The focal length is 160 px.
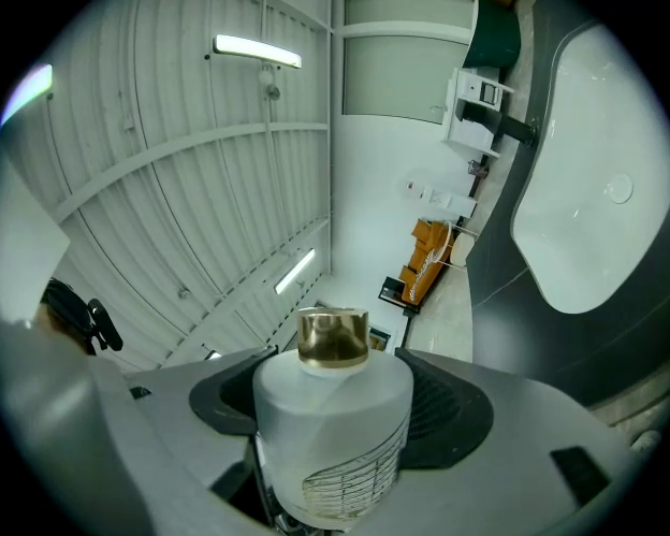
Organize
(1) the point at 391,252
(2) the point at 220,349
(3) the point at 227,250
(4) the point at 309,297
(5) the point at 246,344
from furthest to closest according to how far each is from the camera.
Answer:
(4) the point at 309,297 > (1) the point at 391,252 > (5) the point at 246,344 > (2) the point at 220,349 > (3) the point at 227,250

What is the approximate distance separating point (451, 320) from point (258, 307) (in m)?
3.191

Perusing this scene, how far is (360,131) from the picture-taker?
2.416 meters

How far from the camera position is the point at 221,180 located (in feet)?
4.930

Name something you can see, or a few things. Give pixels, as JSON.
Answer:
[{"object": "bottle", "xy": [330, 429]}]

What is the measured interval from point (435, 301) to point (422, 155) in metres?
2.631

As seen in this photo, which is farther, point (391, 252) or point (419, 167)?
point (391, 252)

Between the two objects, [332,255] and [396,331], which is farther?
[332,255]

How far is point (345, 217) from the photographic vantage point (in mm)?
3751

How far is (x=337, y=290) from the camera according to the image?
15.684 feet

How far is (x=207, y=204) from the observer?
146.5 centimetres

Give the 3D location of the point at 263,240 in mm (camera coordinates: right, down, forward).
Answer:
(-1143, -449, 2463)

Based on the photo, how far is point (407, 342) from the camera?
3570 mm

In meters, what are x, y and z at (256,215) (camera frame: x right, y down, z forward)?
(-1.133, -0.759, 2.147)

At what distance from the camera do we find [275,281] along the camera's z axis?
311.5 centimetres

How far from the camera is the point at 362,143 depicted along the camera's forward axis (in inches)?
100.01

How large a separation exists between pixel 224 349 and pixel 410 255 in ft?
13.779

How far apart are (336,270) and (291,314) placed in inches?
74.51
